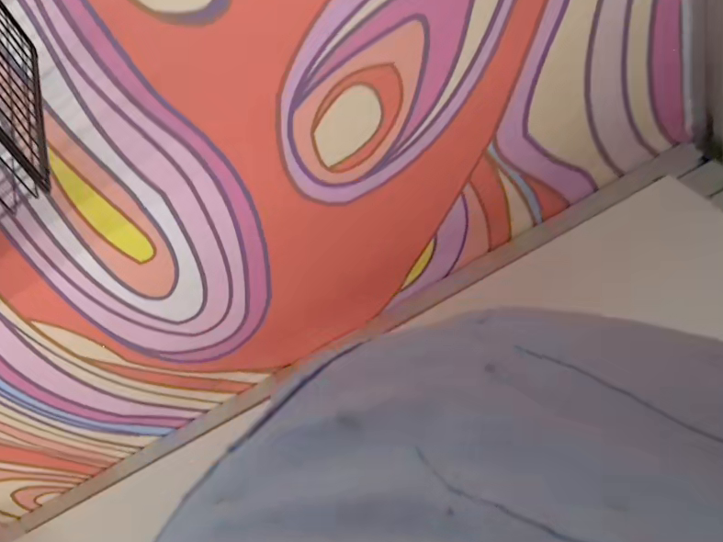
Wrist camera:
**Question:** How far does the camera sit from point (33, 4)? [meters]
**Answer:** 0.372

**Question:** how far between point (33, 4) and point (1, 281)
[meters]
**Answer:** 0.216

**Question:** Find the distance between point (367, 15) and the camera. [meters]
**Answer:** 0.474

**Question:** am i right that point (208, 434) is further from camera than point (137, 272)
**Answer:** Yes

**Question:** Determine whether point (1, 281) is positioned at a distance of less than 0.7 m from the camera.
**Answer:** Yes

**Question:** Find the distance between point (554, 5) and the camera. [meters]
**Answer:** 0.534

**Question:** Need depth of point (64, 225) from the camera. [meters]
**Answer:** 0.460

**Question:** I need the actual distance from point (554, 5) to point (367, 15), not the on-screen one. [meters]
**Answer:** 0.146

